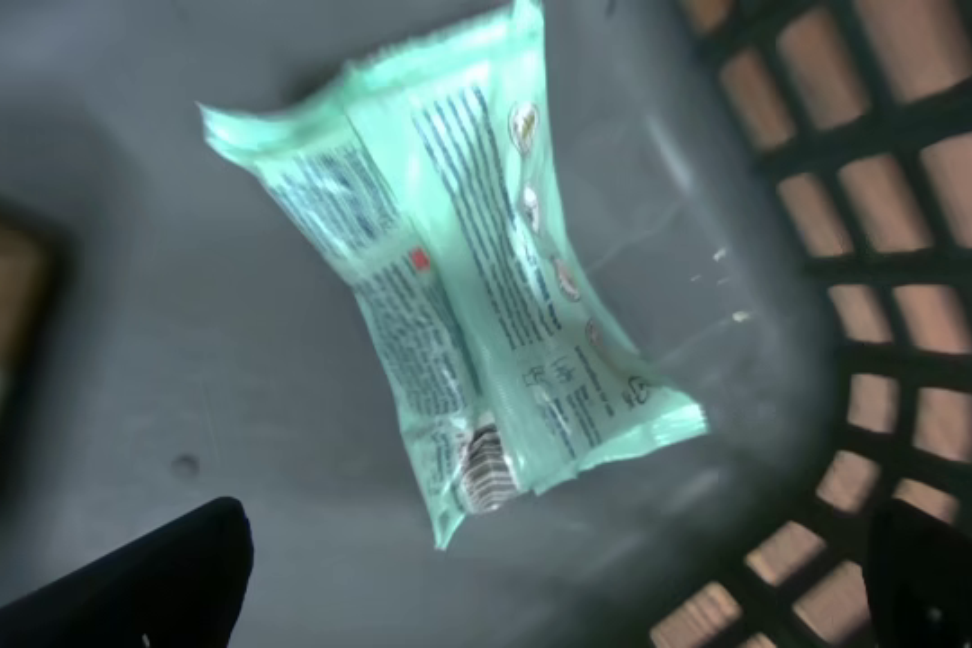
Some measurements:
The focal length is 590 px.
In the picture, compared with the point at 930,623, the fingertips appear higher.
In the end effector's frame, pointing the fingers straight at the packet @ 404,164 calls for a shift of 3cm to the left and 5cm up.
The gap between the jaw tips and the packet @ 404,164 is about 9cm.
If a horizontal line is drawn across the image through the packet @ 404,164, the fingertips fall below it.
